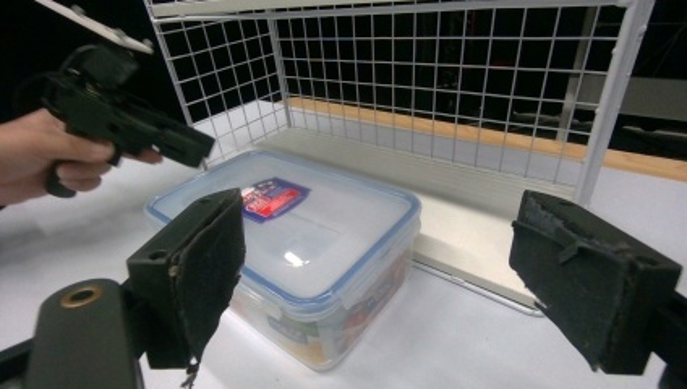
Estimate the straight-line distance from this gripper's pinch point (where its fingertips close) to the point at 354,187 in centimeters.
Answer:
15.5

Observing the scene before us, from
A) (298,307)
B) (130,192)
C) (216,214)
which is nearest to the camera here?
(216,214)

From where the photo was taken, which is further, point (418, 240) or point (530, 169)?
point (530, 169)

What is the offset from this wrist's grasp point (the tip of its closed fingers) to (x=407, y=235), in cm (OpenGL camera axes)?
(3.4, -2.1, -12.0)

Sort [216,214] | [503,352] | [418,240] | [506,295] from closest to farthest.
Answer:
[216,214], [503,352], [506,295], [418,240]

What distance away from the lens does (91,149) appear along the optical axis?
0.31m

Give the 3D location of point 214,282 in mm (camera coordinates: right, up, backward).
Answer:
(-29, -20, -78)

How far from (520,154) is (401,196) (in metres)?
0.23

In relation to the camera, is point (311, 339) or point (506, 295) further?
point (506, 295)

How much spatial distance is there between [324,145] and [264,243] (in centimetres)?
27.3

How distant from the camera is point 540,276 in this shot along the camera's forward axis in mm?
86

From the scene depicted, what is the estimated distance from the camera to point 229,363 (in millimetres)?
227

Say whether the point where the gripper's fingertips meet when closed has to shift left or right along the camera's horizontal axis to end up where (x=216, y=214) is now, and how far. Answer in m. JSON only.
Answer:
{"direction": "left", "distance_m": 0.038}

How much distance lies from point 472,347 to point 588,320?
16.8cm

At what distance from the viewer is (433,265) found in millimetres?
274

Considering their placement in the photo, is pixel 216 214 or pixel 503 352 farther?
pixel 503 352

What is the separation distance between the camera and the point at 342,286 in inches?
7.31

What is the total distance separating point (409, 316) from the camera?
0.804ft

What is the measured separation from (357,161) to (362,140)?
6.4 cm

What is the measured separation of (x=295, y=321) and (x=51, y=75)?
293 mm

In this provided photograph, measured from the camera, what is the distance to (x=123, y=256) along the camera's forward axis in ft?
1.09

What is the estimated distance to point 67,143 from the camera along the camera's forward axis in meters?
0.30

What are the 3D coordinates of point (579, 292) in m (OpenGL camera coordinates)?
(0.049, -0.021, -0.073)

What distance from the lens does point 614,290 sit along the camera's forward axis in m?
0.06

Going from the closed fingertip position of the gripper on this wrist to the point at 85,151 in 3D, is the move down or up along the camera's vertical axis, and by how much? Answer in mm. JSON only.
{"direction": "up", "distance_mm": 44}

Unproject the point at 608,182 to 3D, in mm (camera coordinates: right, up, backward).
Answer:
(276, 12, -363)

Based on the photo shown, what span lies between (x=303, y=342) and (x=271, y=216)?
8.5 centimetres
